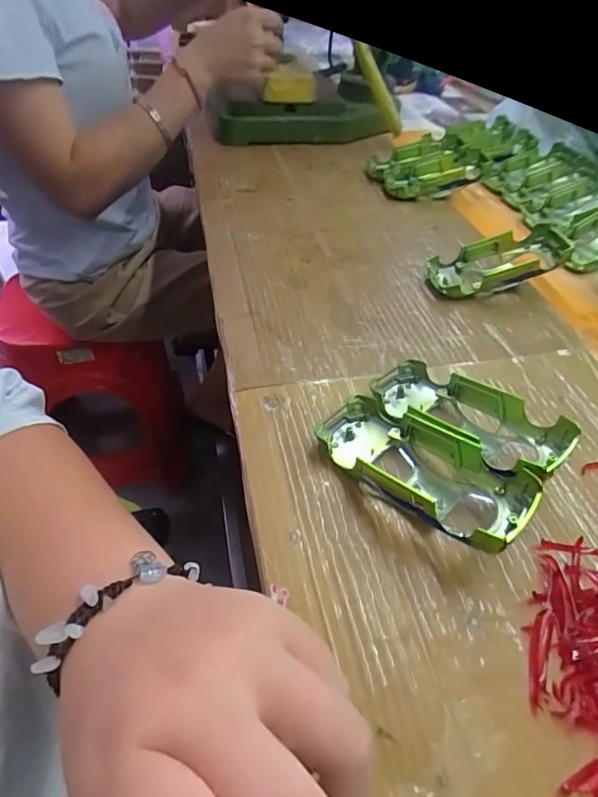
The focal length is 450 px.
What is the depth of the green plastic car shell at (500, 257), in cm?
45.3
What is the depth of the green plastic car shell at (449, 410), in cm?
30.3
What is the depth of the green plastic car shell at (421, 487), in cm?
27.6
